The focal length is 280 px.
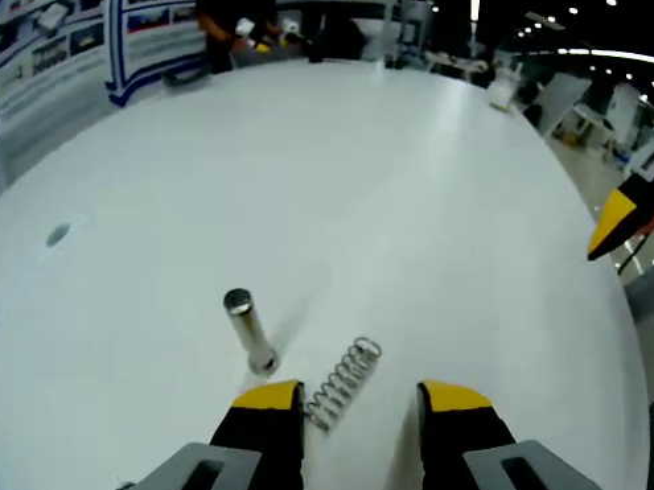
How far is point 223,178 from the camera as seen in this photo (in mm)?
276

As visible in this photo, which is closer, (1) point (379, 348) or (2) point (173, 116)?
(1) point (379, 348)

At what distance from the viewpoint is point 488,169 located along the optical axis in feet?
1.068

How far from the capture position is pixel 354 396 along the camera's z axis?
0.125 meters

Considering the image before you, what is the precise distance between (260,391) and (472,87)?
1.406 m

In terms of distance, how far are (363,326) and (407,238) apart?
89 millimetres

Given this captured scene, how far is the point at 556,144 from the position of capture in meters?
3.121

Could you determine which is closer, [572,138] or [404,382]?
[404,382]

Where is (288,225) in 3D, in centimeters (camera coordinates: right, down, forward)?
(-3.1, -1.6, 22.2)

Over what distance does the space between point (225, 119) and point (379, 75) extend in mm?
706

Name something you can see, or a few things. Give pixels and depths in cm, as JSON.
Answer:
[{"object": "spring", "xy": [340, 383], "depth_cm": 13.0}, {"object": "pin", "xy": [245, 325], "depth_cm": 10.3}]

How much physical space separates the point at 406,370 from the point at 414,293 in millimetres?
55

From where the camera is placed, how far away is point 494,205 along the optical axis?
0.259m

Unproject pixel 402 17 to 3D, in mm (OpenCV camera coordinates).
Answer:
(709, -2410, 2155)

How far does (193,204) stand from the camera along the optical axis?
0.798ft

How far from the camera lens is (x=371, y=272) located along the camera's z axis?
0.186 metres

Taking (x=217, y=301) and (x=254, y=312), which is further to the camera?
(x=217, y=301)

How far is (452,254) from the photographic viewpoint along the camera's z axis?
0.662 feet
